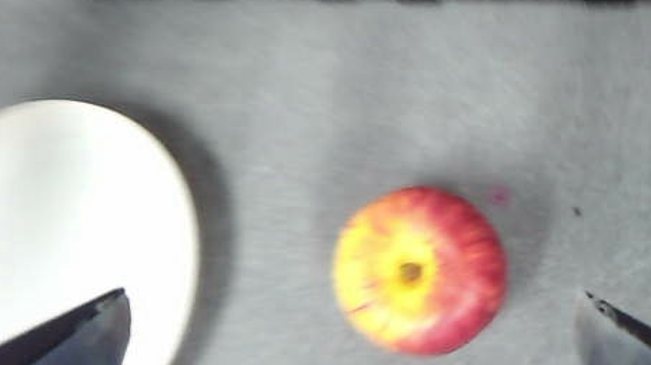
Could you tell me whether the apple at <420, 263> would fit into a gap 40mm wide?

No.

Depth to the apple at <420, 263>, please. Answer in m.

0.26

